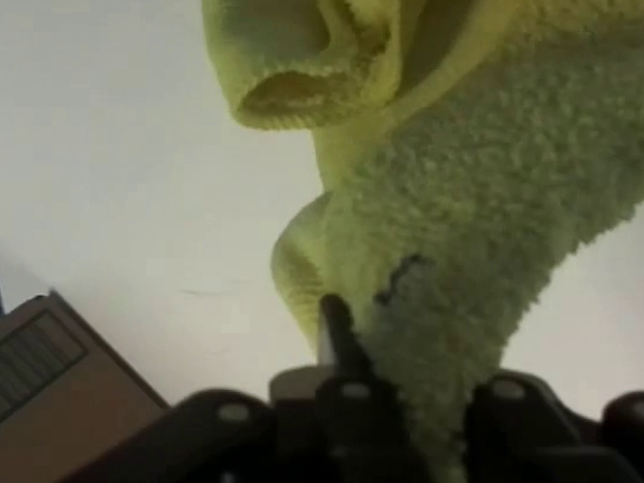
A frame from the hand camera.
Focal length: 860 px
From where this photo was taken, how far away is pixel 597,7?
[a] 6.1 inches [b] 2.8 inches
[a] 6.1 inches
By how much does the camera's distance to pixel 97,66 exceed its distance to pixel 478,157?
[a] 17.9 inches [b] 8.5 inches [c] 4.0 inches [d] 1.9 inches
[b] 8.5 inches
Tell me how far it is between pixel 478,157 and pixel 416,203.
0.5 inches
Pixel 11,296 is how far from the camera?
[a] 161.4 inches [b] 41.6 inches [c] 81.9 inches [d] 21.1 inches
[d] 21.1 inches
